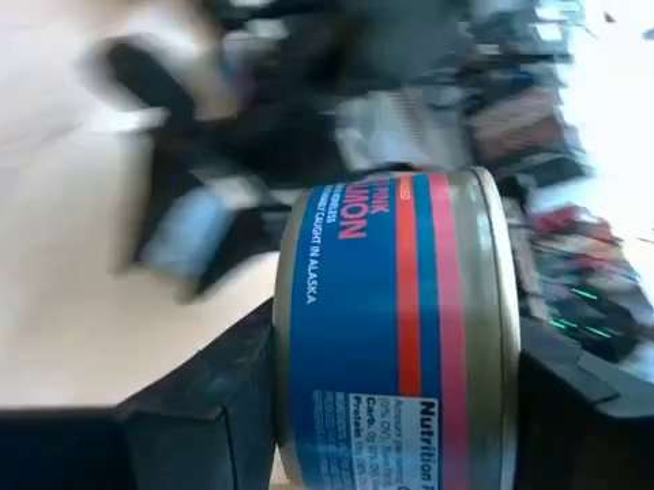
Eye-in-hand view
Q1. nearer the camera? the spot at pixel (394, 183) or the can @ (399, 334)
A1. The can @ (399, 334)

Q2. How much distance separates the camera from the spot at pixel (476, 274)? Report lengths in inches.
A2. About 3.2 in

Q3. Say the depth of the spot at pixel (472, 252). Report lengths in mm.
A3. About 83 mm

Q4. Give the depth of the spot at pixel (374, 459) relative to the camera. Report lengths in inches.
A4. About 3.3 in

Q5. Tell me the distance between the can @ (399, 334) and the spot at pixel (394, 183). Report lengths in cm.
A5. About 3.7 cm

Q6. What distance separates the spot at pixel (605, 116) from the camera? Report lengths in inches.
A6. About 84.1 in

